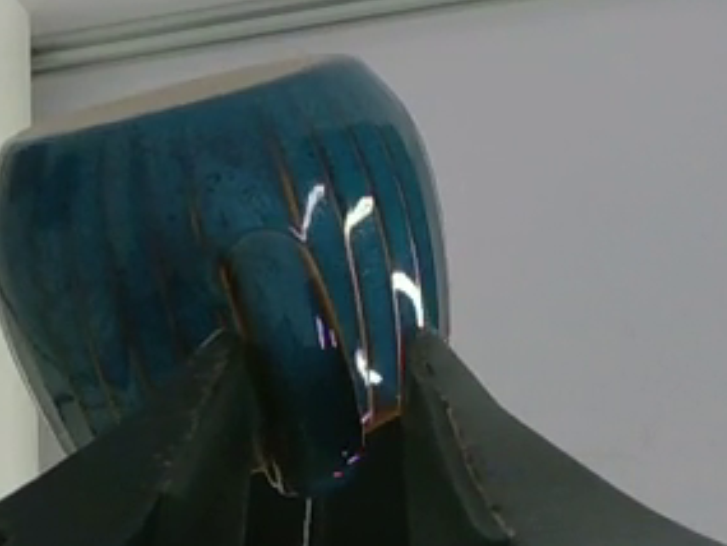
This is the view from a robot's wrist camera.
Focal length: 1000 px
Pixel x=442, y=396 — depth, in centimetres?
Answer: 11.1 cm
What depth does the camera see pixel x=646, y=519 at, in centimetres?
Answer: 7.8 cm
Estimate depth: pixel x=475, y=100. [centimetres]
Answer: 91.3 cm
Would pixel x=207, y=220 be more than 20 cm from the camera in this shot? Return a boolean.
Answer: false
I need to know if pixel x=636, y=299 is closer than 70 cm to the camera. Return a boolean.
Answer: false
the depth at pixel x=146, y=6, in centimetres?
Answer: 91.9 cm
